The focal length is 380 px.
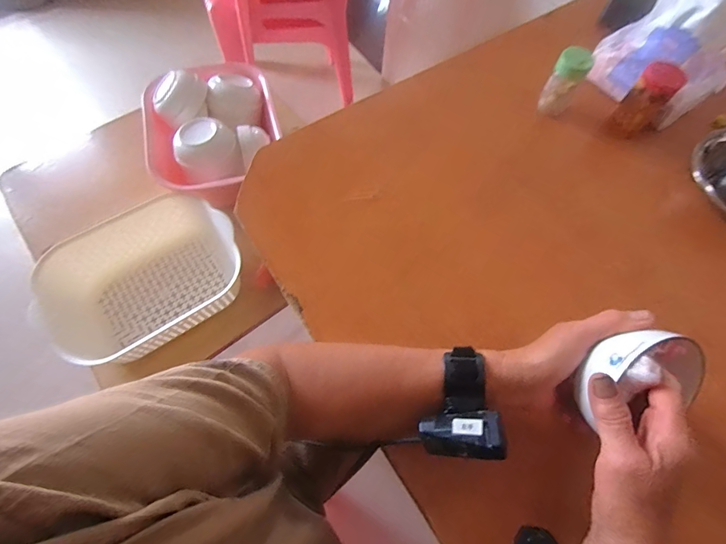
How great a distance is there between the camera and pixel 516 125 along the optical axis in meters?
0.548

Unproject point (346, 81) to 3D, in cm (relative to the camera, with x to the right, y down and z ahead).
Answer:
(-5.7, -63.9, 128.9)

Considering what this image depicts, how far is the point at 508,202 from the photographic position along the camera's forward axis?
0.504 meters

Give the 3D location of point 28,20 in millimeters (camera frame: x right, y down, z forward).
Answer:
(-1473, -1105, 1692)

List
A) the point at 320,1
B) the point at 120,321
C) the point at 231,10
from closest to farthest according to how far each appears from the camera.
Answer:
the point at 120,321 < the point at 231,10 < the point at 320,1

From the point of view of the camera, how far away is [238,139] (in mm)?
695

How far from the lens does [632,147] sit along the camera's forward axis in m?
0.560

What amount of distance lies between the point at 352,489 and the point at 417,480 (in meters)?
0.741

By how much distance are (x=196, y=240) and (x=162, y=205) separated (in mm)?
85

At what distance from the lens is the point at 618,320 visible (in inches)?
13.18

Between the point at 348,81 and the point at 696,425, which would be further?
the point at 348,81

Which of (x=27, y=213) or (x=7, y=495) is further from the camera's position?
(x=27, y=213)

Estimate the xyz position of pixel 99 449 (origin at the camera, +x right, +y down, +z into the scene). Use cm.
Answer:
(-12.6, 8.5, 18.4)

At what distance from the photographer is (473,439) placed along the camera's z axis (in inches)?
12.34

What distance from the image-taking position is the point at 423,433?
1.098 ft

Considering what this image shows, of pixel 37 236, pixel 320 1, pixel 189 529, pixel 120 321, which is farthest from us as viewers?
pixel 320 1

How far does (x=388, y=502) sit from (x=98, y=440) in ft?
3.245

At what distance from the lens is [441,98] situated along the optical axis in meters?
0.561

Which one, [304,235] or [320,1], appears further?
[320,1]

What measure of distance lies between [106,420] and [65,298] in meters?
0.558

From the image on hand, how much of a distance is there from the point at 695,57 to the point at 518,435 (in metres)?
0.541

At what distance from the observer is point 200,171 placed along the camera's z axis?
0.692m

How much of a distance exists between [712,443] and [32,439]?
0.576 metres
